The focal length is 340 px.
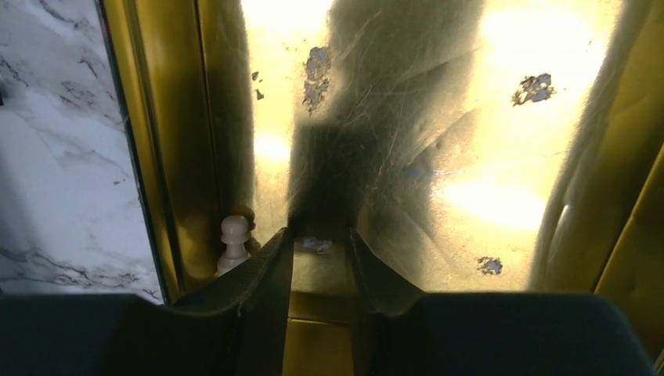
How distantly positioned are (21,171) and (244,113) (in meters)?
0.118

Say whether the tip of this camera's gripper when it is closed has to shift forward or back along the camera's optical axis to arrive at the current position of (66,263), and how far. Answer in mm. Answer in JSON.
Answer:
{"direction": "forward", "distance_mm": 32}

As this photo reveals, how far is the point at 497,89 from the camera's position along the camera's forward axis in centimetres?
12.0

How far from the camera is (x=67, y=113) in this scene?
0.474 ft

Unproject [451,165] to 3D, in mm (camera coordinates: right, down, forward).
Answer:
(46, -10, 134)

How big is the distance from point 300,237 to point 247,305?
0.088m

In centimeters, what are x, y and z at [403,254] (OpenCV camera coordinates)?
(3.1, 2.9, 15.4)

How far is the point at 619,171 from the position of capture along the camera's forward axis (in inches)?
5.04

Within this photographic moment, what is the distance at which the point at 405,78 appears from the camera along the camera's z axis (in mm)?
122

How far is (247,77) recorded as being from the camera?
12.7 cm

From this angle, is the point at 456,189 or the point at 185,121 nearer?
the point at 185,121

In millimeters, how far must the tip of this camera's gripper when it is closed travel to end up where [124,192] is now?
94

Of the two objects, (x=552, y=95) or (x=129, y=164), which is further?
(x=129, y=164)

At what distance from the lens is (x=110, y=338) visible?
3.2cm

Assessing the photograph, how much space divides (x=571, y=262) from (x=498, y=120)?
7.5cm

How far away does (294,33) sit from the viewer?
0.119 metres

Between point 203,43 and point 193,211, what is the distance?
62mm

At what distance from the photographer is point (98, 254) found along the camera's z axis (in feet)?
0.578

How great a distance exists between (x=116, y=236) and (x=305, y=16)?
141 mm

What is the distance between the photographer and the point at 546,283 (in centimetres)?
15.2

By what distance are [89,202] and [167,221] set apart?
84mm

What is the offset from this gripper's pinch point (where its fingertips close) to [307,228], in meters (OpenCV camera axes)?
(-0.005, -0.002, 0.004)

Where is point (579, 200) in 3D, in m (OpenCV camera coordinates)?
(0.097, 0.004, 0.134)

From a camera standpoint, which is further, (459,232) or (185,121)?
(459,232)

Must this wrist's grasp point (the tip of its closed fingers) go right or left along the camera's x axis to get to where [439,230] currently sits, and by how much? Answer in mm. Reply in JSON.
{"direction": "right", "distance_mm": 52}
